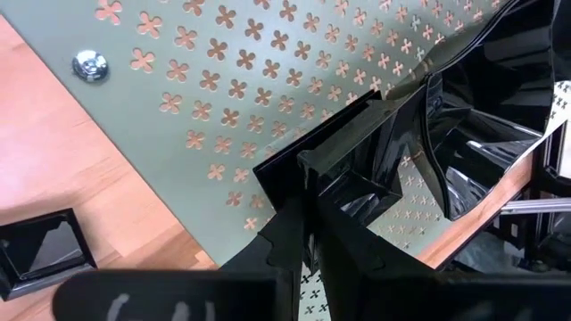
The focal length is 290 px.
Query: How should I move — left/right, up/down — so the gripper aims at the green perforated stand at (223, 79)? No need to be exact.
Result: 1in left; 2in up
